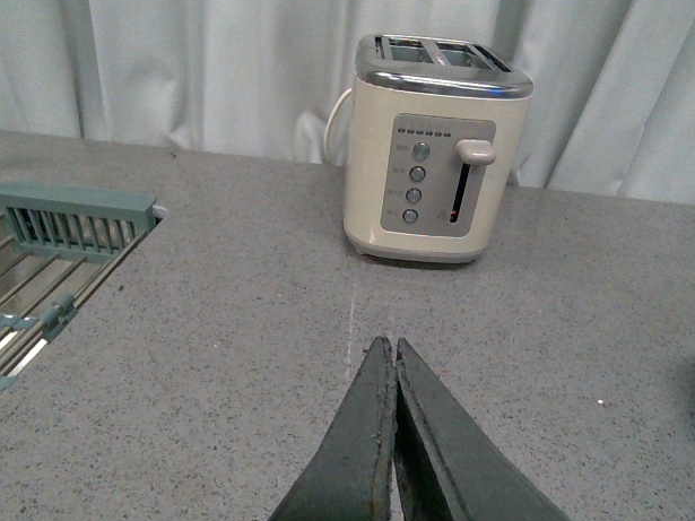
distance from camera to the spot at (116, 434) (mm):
278
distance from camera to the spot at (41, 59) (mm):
634
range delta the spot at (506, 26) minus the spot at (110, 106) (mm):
-96
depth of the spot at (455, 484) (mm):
60
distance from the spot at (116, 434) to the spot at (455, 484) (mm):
281
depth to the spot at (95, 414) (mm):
290
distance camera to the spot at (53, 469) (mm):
256
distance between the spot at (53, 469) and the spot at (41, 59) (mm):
615
